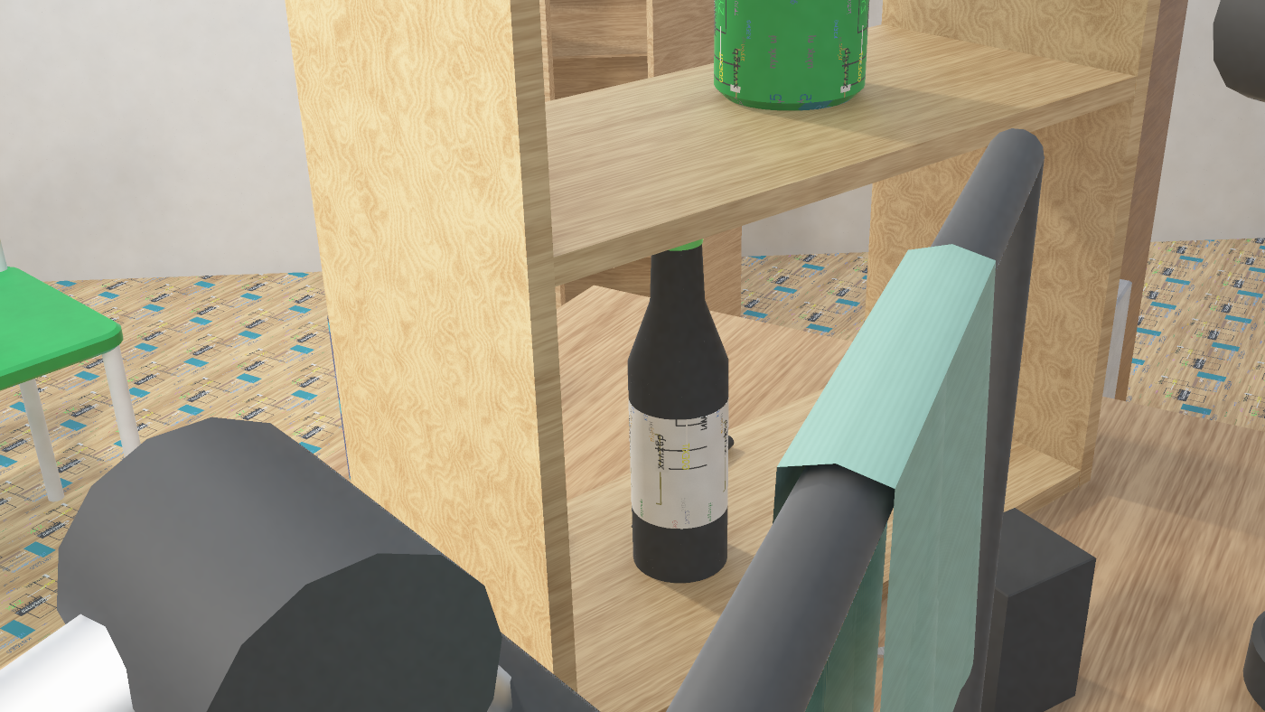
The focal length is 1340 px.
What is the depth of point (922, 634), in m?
0.332
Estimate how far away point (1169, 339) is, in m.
2.977
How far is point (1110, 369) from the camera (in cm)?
217.2
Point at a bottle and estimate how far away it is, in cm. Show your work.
Location: (679, 426)
Edge pixels: (629, 412), (728, 410)
Size in pixels = sqrt((728 - 629)**2 + (412 - 410)**2) = 99 px
True size ~ 5.8 cm
Distance = focal length * true size / size in pixels = 1340 * 5.8 / 99 = 78.5 cm
